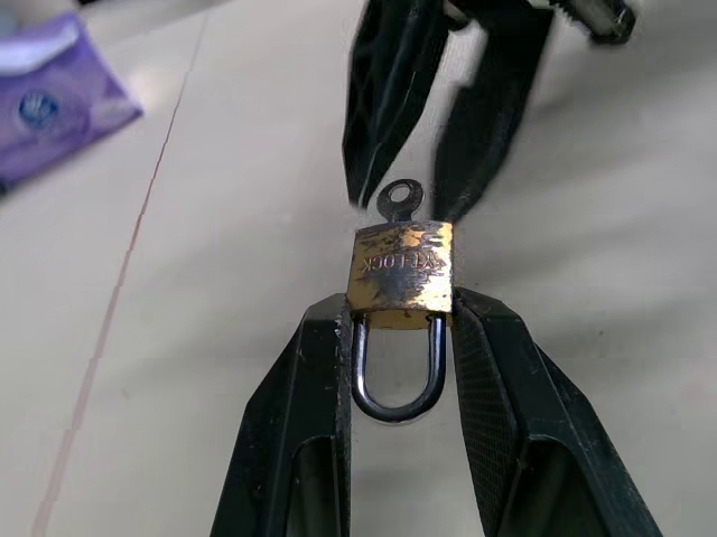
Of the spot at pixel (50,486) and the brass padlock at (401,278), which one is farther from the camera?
spot at pixel (50,486)
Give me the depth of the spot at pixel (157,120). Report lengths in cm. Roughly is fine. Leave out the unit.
35
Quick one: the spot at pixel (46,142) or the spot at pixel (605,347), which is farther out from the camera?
spot at pixel (46,142)
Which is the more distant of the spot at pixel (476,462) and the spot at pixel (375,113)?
spot at pixel (375,113)
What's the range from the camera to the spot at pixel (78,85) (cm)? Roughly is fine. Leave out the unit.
32
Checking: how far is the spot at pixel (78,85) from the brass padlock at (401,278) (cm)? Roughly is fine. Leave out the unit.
34
